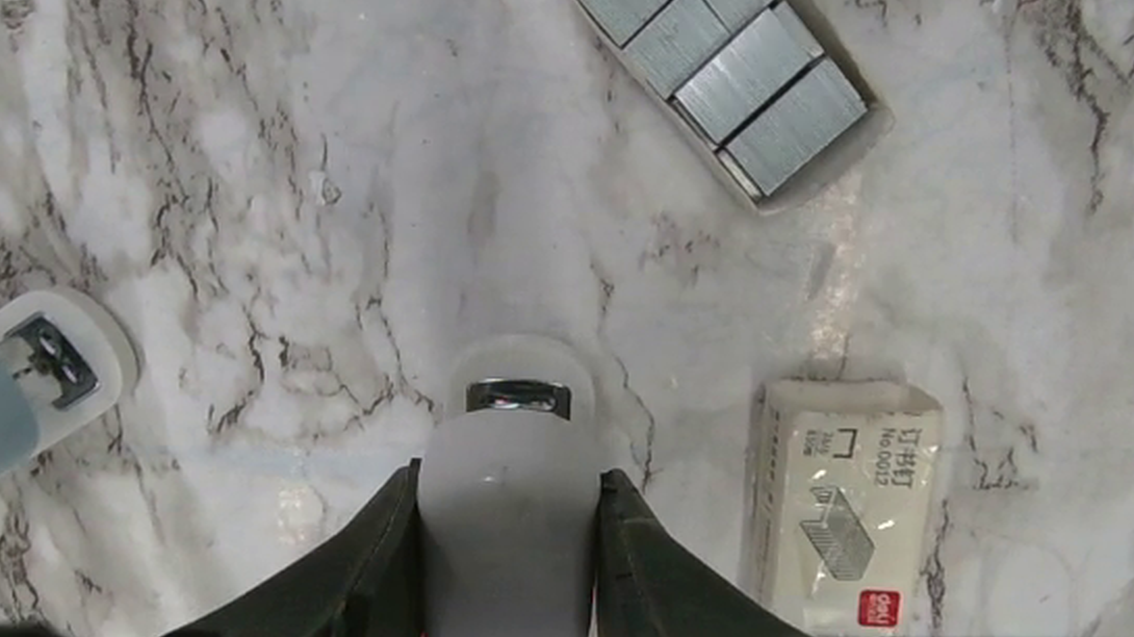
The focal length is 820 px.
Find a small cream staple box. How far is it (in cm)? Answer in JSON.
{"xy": [847, 456], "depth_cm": 16.3}
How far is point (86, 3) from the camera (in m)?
0.16
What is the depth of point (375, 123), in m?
0.16
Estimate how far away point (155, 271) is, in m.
0.18
